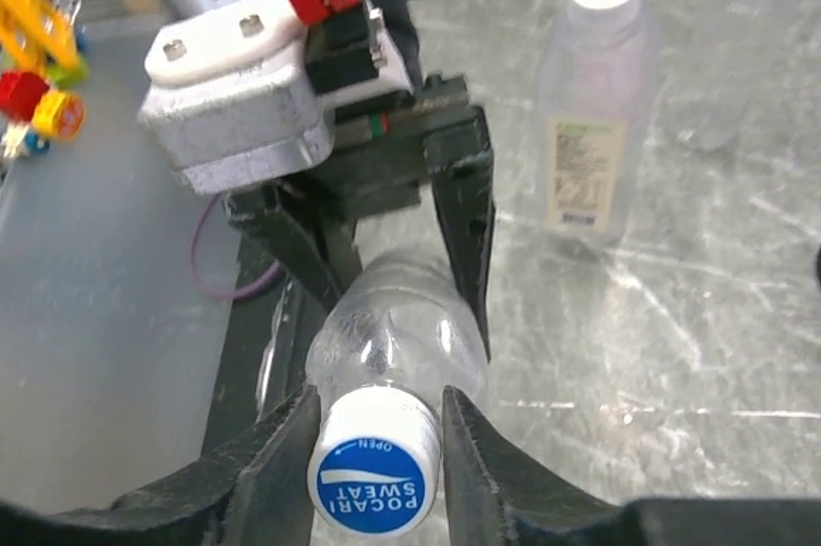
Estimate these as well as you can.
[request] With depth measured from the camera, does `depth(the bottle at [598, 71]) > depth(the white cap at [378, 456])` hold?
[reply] yes
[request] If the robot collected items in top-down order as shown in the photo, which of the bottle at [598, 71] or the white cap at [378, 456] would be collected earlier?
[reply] the bottle
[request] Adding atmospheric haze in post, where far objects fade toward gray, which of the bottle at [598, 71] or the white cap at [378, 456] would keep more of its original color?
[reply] the white cap
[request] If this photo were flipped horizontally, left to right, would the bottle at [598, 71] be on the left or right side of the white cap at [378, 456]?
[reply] left
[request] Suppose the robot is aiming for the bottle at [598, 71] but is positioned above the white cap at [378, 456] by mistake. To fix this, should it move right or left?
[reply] right
